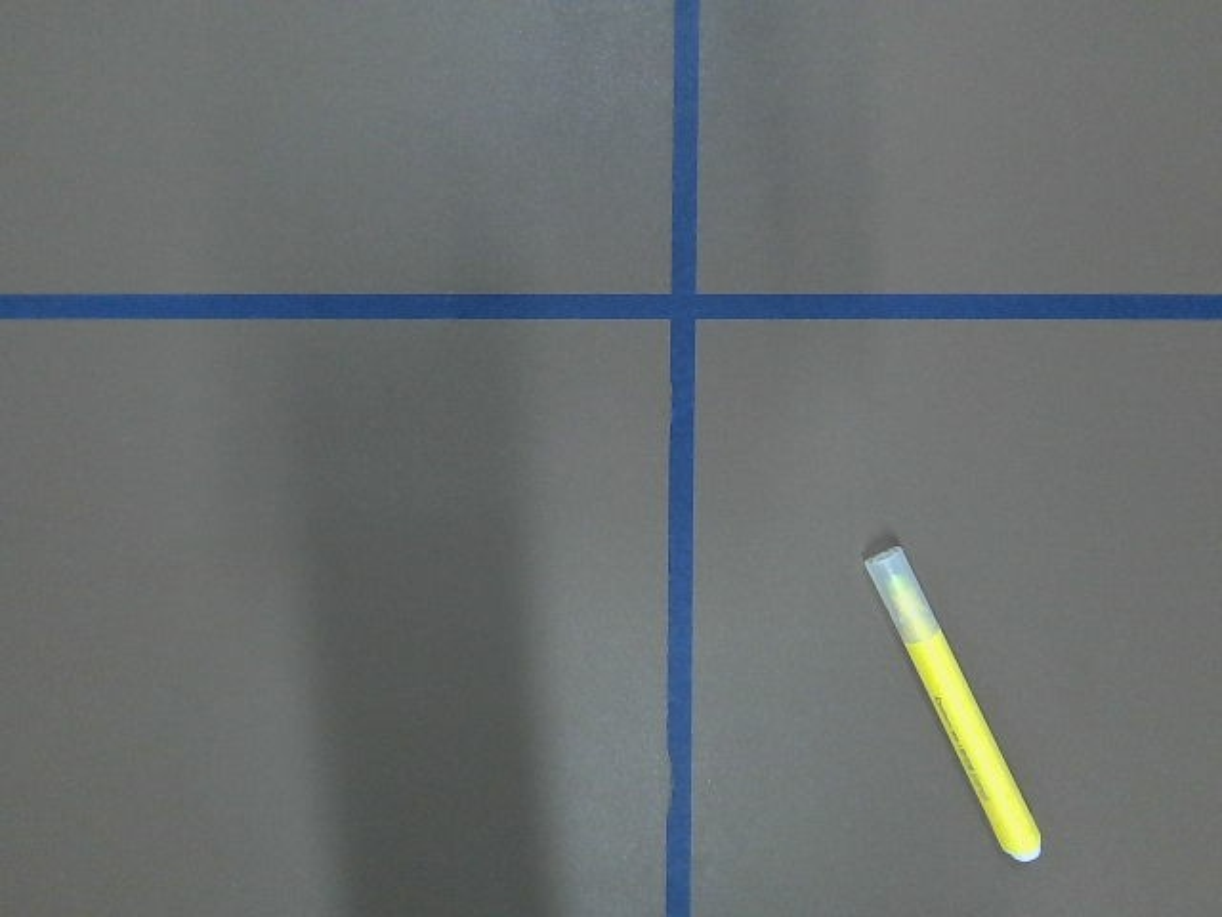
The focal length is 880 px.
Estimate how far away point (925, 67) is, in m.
0.35
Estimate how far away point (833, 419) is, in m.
0.35
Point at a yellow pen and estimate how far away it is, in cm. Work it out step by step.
Pixel: (969, 734)
Endpoints: (881, 552), (1030, 859)
Apparent size = sqrt((1030 - 881)**2 + (859 - 552)**2) = 341 px
Real size ~ 13.7 cm
Distance = focal length * real size / apparent size = 880 * 13.7 / 341 = 35.4 cm
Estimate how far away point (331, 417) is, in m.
0.36
